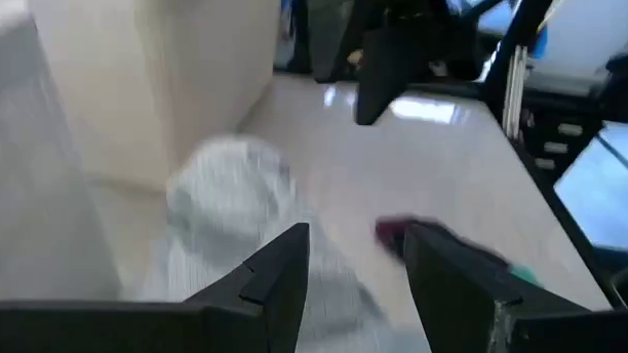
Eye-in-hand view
[request] In this picture, how far from the camera is point (437, 86)? (in inches) Leave out the unit.
[reply] 25.9
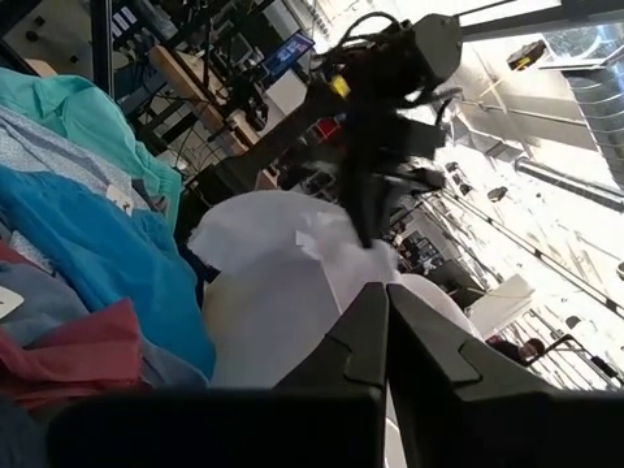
[request] In this picture, how far from the camera is point (186, 203)? (in inches) Leave out the unit.
[reply] 27.7
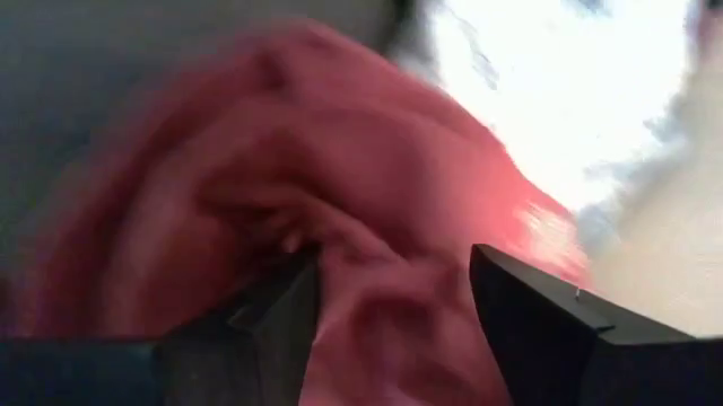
[request] In this picture, how far from the camera is point (571, 369)? (in inches) Leave out the unit.
[reply] 2.4
